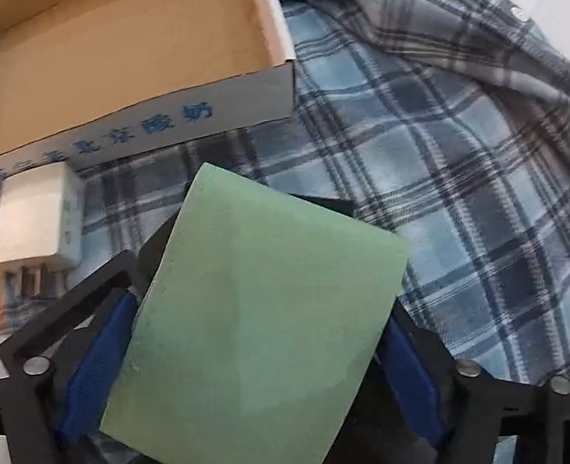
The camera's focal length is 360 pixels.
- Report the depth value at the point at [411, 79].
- That's 16.8 cm.
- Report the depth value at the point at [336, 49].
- That's 17.9 cm.
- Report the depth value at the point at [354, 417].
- That's 10.4 cm.
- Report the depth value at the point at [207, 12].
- That's 19.1 cm.
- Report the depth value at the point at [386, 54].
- That's 17.4 cm.
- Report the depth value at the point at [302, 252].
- That's 10.4 cm.
